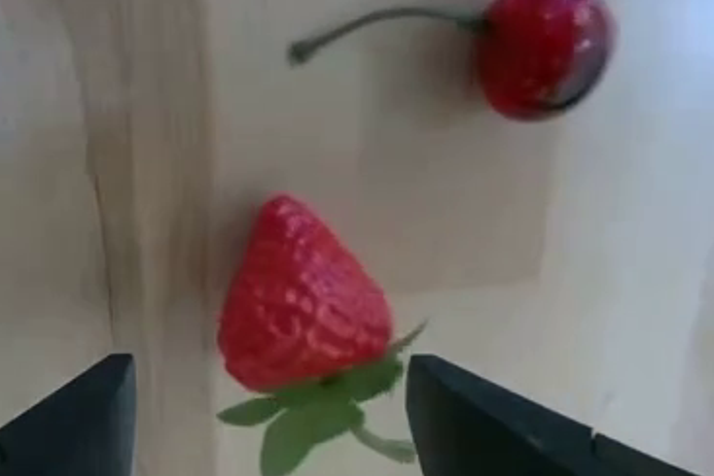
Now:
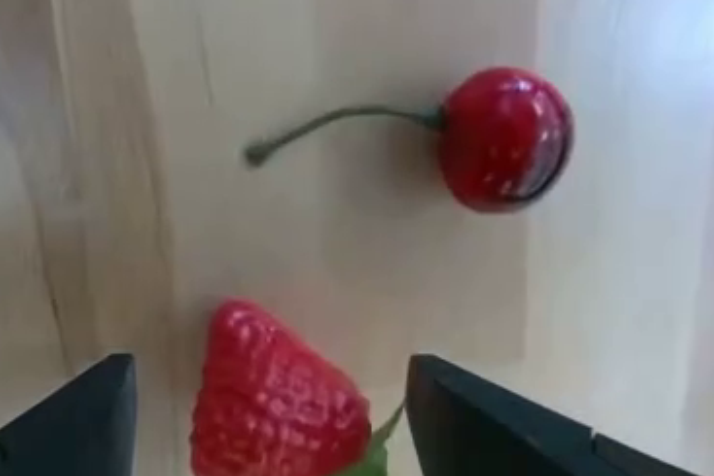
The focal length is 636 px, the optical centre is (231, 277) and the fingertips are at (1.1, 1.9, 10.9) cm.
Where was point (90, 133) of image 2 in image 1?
[141, 14]
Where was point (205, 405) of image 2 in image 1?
[242, 286]
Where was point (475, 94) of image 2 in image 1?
out of view
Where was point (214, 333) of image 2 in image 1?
[261, 219]
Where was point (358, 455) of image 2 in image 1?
[377, 354]
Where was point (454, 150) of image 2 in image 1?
[492, 56]
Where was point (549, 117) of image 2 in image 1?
[591, 26]
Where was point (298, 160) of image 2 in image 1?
[341, 58]
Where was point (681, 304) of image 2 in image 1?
[696, 234]
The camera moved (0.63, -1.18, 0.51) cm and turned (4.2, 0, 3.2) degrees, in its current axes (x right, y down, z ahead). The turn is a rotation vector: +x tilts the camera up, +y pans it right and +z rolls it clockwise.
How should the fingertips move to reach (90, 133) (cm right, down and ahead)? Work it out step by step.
Match in image 1: (141, 14)
Lens distortion: small
With the camera's turn undone = (141, 14) rotated by (-4.2, 0, -3.2) degrees = (131, 72)
Parallax in y = 72 − 133 = -61 px
Pixels from centre = 72 − 277 = -205 px
Depth = (focal length × move down − pixels from centre × move ahead) / parallax = (636 × (-1.18) − (-205) × 0.51) / (-61) = (-750.48 − (-104.55)) / (-61) = -645.93 / (-61) = 10.6 cm
Right of the camera = (x − centre x) × depth / focal length = (90 − 231) × 10.6 / 636 = -2.3 cm
Down from the camera = (y − centre y) × depth / focal length = (133 − 277) × 10.6 / 636 = -2.4 cm
From the fingertips = (right, down, depth) − fingertips = (-2.3, -2.4, 10.6) − (1.1, 1.9, 10.9) = (-3.4, -4.3, -0.3) cm
Between the fingers? no
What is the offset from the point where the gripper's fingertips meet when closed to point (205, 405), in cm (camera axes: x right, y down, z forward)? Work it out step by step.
Match in image 1: (242, 286)
Lens distortion: small
With the camera's turn undone = (242, 286) rotated by (-4.2, 0, -3.2) degrees = (244, 332)
Parallax in y = 332 − 405 = -73 px
Pixels from centre = 332 − 277 = 55 px
Depth = (focal length × move down − pixels from centre × move ahead) / parallax = (636 × (-1.18) − 55 × 0.51) / (-73) = (-750.48 − 28.05) / (-73) = -778.53 / (-73) = 10.7 cm
Right of the camera = (x − centre x) × depth / focal length = (205 − 231) × 10.7 / 636 = -0.4 cm
Down from the camera = (y − centre y) × depth / focal length = (405 − 277) × 10.7 / 636 = 2.2 cm
From the fingertips = (right, down, depth) − fingertips = (-0.4, 2.2, 10.7) − (1.1, 1.9, 10.9) = (-1.5, 0.3, -0.2) cm
Between the fingers? yes
